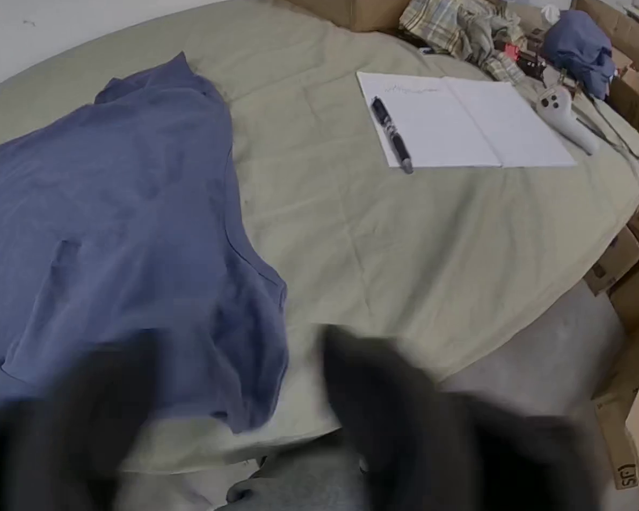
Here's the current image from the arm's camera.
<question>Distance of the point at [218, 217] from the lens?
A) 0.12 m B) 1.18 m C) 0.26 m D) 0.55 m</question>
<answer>C</answer>
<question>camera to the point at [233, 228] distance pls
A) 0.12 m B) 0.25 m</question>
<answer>B</answer>
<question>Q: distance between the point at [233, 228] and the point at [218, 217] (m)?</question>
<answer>0.02 m.</answer>
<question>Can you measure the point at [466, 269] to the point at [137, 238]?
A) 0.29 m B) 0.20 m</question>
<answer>A</answer>
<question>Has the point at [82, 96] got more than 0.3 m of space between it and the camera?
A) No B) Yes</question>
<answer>B</answer>
